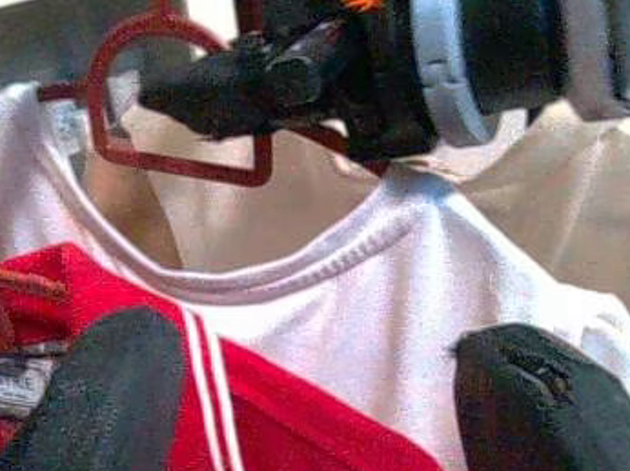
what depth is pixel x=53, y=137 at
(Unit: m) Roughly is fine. About 0.30 m.
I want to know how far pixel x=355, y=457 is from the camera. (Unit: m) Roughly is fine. About 0.23 m.
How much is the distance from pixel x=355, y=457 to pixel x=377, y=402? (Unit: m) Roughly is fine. About 0.03 m.
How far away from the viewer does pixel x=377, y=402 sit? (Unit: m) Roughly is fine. About 0.26 m.
